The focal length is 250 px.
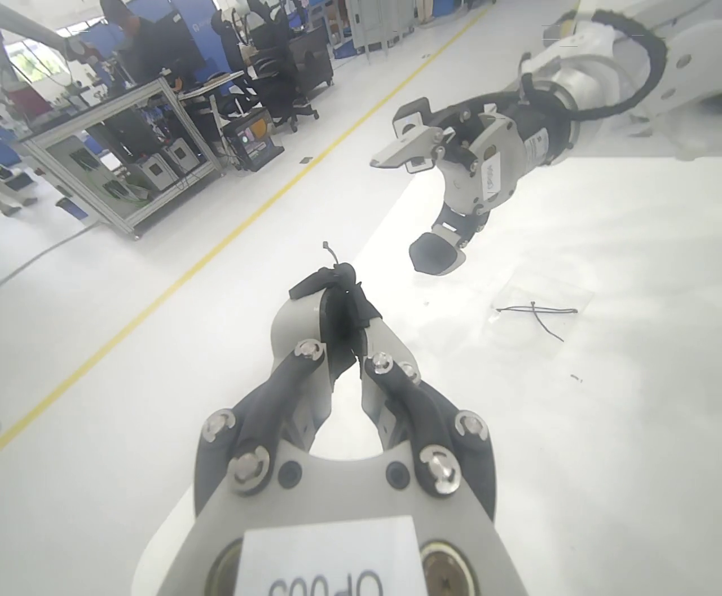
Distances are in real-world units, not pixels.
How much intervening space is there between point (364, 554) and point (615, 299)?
48.4 cm

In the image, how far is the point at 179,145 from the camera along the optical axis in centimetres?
257.9

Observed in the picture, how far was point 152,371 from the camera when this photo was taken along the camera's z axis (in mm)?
1441

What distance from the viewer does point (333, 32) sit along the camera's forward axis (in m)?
4.54

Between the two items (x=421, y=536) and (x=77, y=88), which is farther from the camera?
(x=77, y=88)

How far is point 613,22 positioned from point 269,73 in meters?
4.10

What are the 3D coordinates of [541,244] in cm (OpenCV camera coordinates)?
(34.0, -9.0, 44.1)

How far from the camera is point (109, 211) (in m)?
2.32

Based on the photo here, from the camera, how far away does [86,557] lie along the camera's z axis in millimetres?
962

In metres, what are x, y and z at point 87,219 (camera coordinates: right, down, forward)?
(-3.255, -0.958, 3.154)

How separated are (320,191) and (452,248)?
2101 millimetres

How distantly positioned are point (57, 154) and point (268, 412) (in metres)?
3.22

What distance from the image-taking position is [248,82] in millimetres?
3150

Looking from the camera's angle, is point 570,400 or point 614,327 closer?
point 570,400

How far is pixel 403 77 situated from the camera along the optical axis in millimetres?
3216

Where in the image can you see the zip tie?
[333,257]

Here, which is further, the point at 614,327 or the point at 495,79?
the point at 495,79

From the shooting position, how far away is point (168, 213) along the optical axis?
2.72 metres
